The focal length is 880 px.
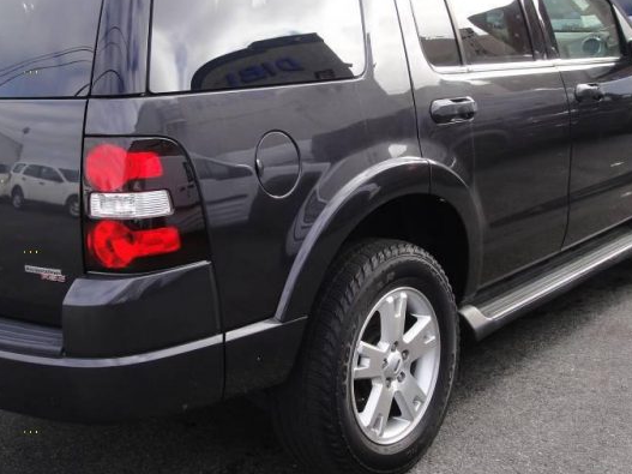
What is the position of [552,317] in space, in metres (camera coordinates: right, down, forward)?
(1.19, 0.40, 4.58)

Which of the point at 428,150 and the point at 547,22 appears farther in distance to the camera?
the point at 547,22

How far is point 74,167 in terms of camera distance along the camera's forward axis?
7.36ft

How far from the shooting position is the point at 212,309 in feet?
7.74

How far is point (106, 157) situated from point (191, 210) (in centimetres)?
26

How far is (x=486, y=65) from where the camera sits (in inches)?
134

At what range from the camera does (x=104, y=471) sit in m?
3.06

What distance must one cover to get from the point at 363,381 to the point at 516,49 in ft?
5.17

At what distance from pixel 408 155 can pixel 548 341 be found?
170cm

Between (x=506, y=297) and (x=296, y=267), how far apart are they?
134 cm

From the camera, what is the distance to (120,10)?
2.26 m

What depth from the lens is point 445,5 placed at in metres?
3.29

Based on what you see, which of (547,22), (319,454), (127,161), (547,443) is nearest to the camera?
(127,161)

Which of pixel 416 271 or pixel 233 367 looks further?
pixel 416 271

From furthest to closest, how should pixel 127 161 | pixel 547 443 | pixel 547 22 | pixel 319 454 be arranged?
1. pixel 547 22
2. pixel 547 443
3. pixel 319 454
4. pixel 127 161

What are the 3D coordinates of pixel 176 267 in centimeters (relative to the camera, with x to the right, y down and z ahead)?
(-36, 8, 228)

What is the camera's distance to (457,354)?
3.20 metres

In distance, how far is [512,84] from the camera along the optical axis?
11.5 feet

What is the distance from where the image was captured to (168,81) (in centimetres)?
228

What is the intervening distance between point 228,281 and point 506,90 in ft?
5.26

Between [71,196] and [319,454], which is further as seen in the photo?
[319,454]

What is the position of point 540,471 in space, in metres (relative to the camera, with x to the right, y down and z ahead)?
(0.75, 0.78, 3.05)

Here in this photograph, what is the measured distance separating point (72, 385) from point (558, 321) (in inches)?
115
